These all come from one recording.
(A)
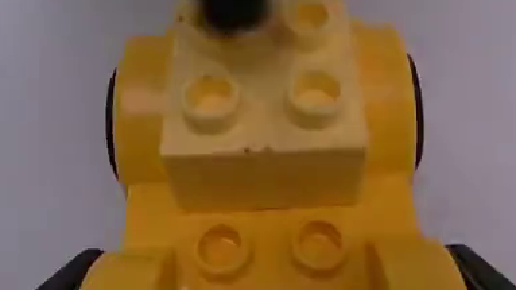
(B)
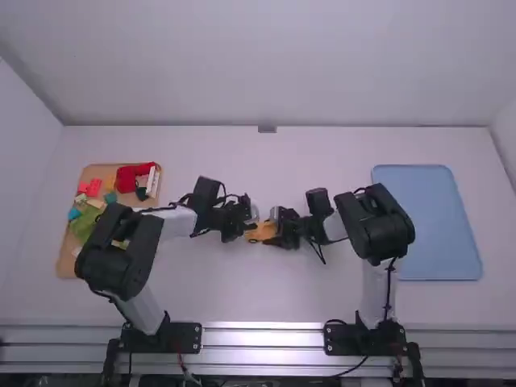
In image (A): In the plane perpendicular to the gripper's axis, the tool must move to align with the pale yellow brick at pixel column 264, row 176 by 0.3 centimeters to the left and 2.5 centimeters up.
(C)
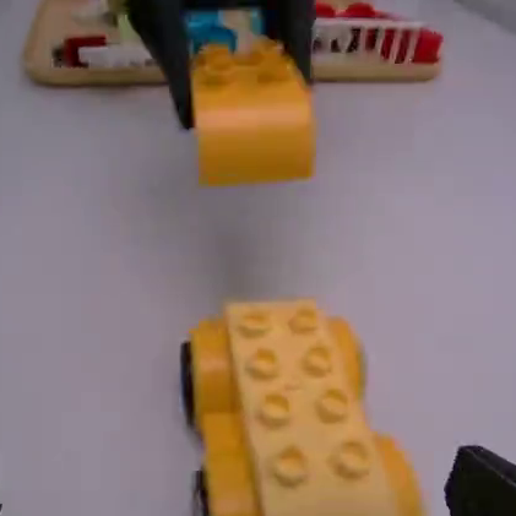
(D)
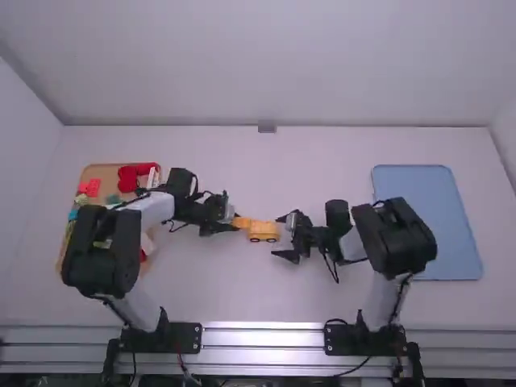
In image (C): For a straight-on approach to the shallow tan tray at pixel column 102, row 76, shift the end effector 9.6 centimeters to the left and 6.7 centimeters up.
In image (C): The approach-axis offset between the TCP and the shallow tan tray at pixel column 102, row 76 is 34.9 centimeters.
